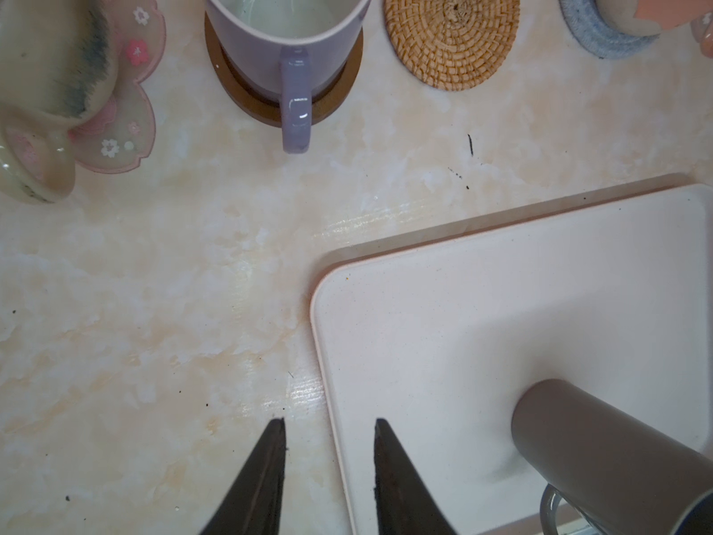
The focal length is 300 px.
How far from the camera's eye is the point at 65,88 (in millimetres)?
135

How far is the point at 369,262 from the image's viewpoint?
0.766 feet

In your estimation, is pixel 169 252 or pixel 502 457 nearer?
pixel 169 252

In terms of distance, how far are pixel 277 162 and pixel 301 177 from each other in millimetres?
20

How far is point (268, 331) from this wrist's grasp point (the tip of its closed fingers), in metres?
0.15

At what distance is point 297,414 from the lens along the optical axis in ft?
0.81

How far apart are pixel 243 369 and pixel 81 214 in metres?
0.16

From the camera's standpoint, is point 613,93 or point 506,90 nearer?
point 506,90

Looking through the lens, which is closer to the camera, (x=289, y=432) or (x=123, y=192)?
(x=123, y=192)

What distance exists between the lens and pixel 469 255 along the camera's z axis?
0.859 ft

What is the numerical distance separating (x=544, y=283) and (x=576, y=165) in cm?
9.9

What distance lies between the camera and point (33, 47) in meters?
0.12

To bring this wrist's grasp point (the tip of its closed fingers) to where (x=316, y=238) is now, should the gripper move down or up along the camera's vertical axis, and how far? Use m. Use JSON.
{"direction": "up", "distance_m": 0.071}

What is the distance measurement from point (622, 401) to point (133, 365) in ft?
1.44

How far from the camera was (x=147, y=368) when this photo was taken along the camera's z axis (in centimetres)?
21.5

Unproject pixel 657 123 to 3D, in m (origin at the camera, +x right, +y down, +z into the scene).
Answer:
(0.265, -0.120, 0.290)

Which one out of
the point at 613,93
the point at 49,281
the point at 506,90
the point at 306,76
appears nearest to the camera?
the point at 306,76

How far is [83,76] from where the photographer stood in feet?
0.46

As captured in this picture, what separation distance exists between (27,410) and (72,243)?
0.12 metres

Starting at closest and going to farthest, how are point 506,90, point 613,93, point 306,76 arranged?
point 306,76 < point 506,90 < point 613,93

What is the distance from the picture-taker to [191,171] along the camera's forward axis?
8.12 inches

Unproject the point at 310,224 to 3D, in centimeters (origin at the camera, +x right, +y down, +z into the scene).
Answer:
(-3.7, -3.2, 23.1)

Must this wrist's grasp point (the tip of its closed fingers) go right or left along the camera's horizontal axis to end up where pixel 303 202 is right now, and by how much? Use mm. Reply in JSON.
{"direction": "left", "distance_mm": 32}

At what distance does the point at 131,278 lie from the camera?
205mm

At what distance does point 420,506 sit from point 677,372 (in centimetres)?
40.1

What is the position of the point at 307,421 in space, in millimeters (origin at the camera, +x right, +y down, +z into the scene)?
(-42, 120, 250)

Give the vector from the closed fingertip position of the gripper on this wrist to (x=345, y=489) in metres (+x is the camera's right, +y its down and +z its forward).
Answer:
(-0.001, 0.126, 0.162)
